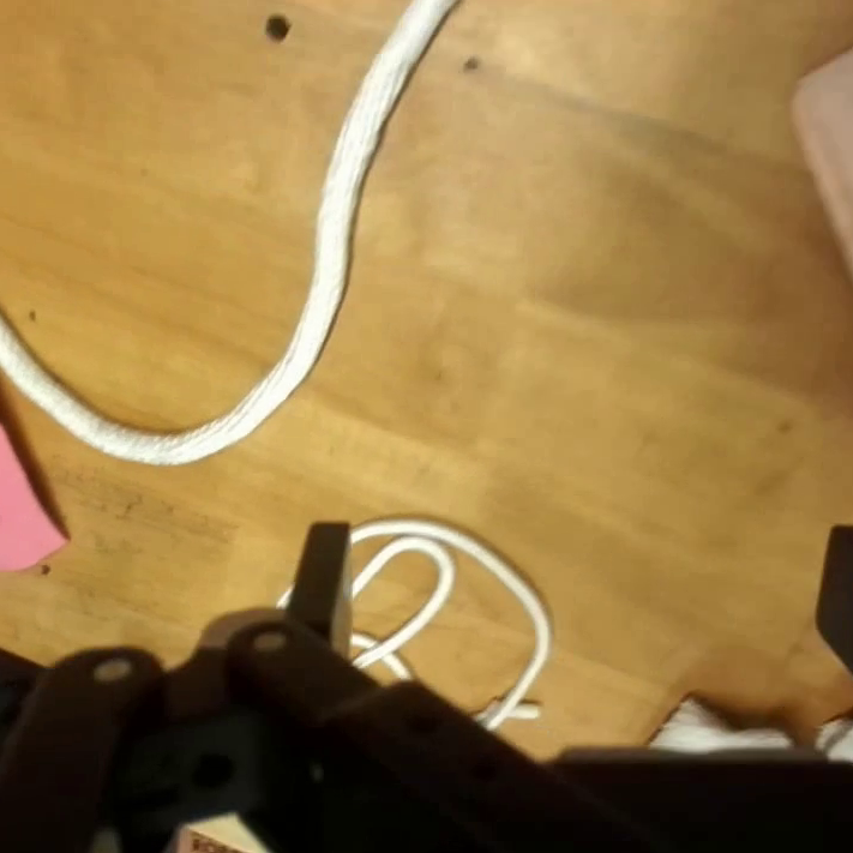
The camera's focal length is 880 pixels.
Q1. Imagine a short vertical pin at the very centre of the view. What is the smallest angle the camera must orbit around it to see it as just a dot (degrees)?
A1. 27°

